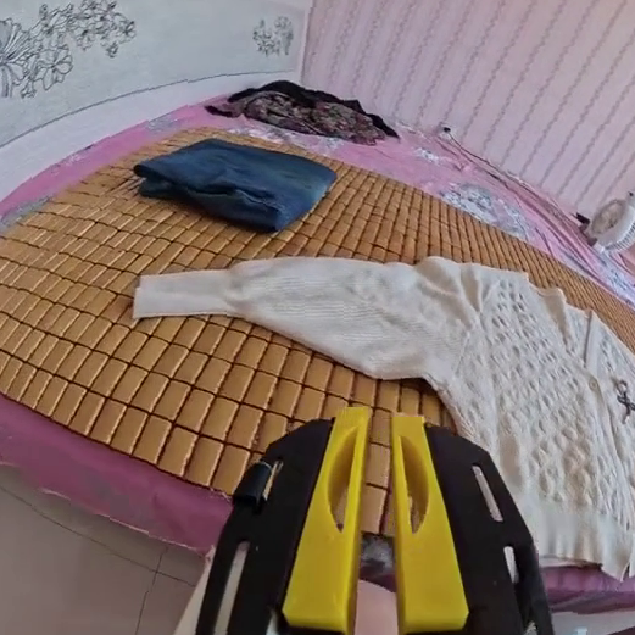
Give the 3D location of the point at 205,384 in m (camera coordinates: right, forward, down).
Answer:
(-0.112, 0.329, 0.061)

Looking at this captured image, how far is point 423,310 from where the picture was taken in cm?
47.7

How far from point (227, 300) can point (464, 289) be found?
386 millimetres

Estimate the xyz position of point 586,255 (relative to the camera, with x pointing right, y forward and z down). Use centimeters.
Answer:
(100.8, 106.7, -30.7)

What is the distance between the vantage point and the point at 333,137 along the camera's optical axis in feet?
3.720

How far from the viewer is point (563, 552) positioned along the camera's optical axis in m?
0.237

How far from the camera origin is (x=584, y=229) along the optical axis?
1296mm

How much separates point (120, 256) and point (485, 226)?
0.876 m

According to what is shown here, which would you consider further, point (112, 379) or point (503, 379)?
point (503, 379)

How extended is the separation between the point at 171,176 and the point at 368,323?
427 millimetres

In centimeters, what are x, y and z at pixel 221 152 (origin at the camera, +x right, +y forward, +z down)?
(-20.7, 68.7, -34.6)

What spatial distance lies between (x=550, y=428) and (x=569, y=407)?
73 mm

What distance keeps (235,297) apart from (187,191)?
26.2 cm

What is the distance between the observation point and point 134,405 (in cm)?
29.8

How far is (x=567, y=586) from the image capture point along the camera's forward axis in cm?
23.5

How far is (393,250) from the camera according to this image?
60.8 centimetres

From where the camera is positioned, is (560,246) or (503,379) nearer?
(503,379)

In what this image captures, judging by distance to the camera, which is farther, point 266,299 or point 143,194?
point 143,194

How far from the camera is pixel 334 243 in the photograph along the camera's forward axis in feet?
1.909

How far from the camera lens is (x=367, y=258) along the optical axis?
1.873ft

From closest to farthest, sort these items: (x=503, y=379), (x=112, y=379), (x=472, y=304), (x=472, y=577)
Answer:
(x=472, y=577) < (x=112, y=379) < (x=503, y=379) < (x=472, y=304)

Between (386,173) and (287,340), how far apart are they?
2.515 ft

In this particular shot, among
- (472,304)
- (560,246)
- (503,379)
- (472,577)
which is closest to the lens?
(472,577)
